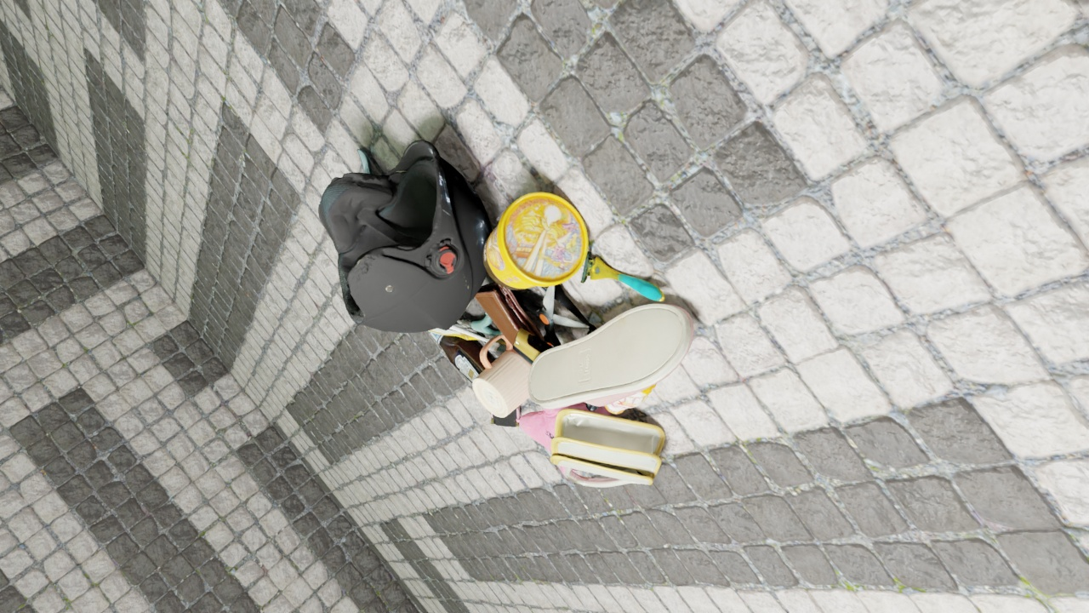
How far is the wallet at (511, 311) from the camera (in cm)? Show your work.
Opposite edges: (495, 283), (539, 339)
Actual size ≈ 10.8 cm
Size in pixels = √((539 - 495)² + (339 - 283)²) = 71 px
Focal length ≈ 780 px
Depth = focal length × actual size / size in pixels = 780 × 10.8 / 71 = 118.6 cm
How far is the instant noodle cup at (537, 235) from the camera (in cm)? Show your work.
Opposite edges: (484, 245), (589, 244)
Actual size ≈ 13.7 cm
Size in pixels = √((589 - 484)² + (245 - 244)²) = 105 px
Depth = focal length × actual size / size in pixels = 780 × 13.7 / 105 = 101.8 cm
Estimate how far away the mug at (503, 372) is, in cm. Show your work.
Opposite edges: (501, 336), (501, 418)
Actual size ≈ 13.2 cm
Size in pixels = 418 - 336 = 82 px
Depth = focal length × actual size / size in pixels = 780 × 13.2 / 82 = 125.6 cm
